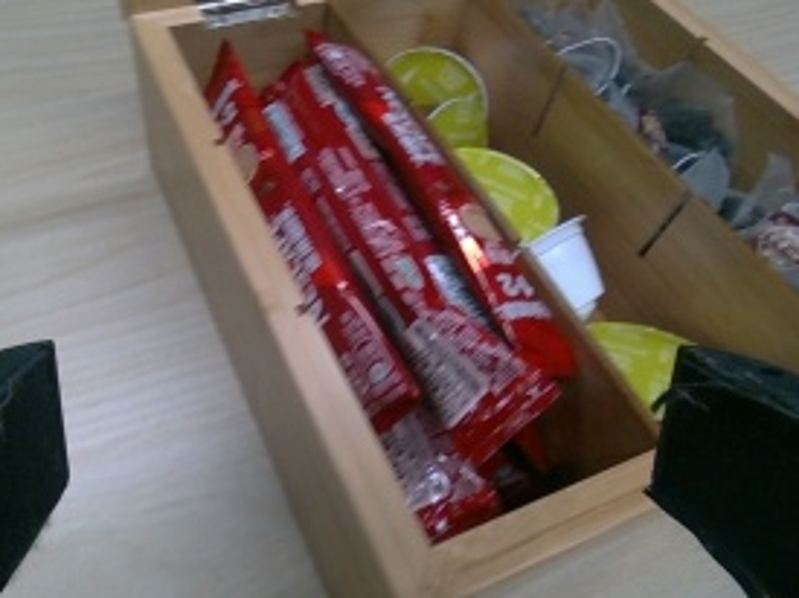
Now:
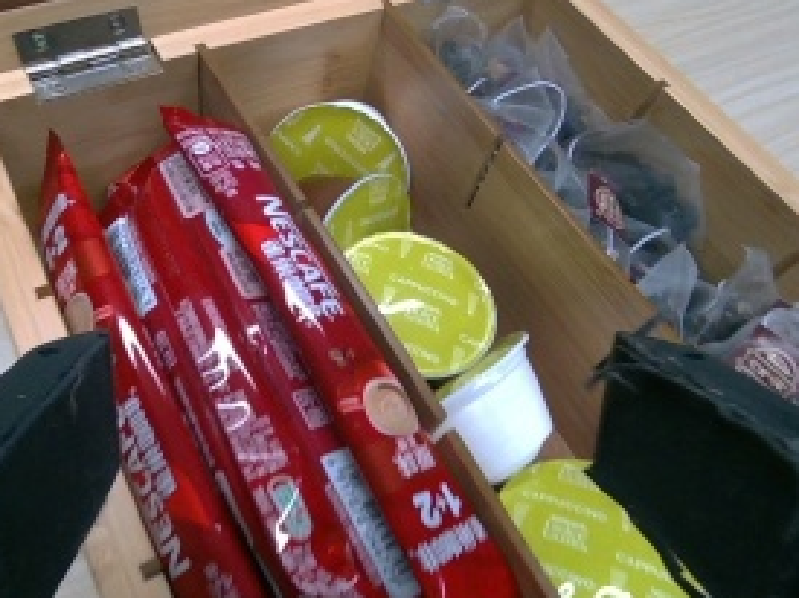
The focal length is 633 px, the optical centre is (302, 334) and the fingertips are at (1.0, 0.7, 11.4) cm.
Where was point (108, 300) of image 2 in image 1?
[269, 147]
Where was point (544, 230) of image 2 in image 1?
[601, 142]
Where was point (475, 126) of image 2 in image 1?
[545, 64]
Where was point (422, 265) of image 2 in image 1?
[498, 171]
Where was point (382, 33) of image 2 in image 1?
out of view
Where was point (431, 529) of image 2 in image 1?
[511, 296]
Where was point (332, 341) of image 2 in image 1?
[436, 177]
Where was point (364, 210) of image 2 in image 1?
[452, 126]
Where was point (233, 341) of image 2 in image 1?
[363, 173]
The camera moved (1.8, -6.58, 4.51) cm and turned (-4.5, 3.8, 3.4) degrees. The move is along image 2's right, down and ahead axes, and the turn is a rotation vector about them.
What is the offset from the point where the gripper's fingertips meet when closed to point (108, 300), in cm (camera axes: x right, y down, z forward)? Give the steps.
In image 1: (269, 147)
Lens distortion: small
Corrected for the turn = (269, 147) rotated by (4.5, -3.8, -3.4) degrees = (212, 94)
Shift in y = 94 − 300 = -206 px
Pixels from centre = 94 − 334 = -240 px
Depth = (focal length × move down − pixels from centre × move ahead) / shift = (633 × (-6.58) − (-240) × 4.51) / (-206) = (-4165.14 − (-1082.4)) / (-206) = -3082.74 / (-206) = 15.0 cm
Right of the camera = (x − centre x) × depth / focal length = (108 − 302) × 15.0 / 633 = -4.6 cm
Down from the camera = (y − centre y) × depth / focal length = (300 − 334) × 15.0 / 633 = -0.8 cm
From the fingertips = (right, down, depth) − fingertips = (-4.6, -0.8, 15.0) − (1.0, 0.7, 11.4) = (-5.6, -1.5, 3.6) cm
Would the fingertips close on that exact spot? no
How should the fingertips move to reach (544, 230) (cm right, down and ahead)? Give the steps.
In image 1: (601, 142)
Lens distortion: small
Corrected for the turn = (601, 142) rotated by (4.5, -3.8, -3.4) degrees = (545, 76)
Shift in y = 76 − 230 = -154 px
Pixels from centre = 76 − 334 = -258 px
Depth = (focal length × move down − pixels from centre × move ahead) / shift = (633 × (-6.58) − (-258) × 4.51) / (-154) = (-4165.14 − (-1163.58)) / (-154) = -3001.56 / (-154) = 19.5 cm
Right of the camera = (x − centre x) × depth / focal length = (544 − 302) × 19.5 / 633 = 7.5 cm
Down from the camera = (y − centre y) × depth / focal length = (230 − 334) × 19.5 / 633 = -3.2 cm
From the fingertips = (right, down, depth) − fingertips = (7.5, -3.2, 19.5) − (1.0, 0.7, 11.4) = (6.5, -3.9, 8.1) cm
Would the fingertips close on that exact spot? no
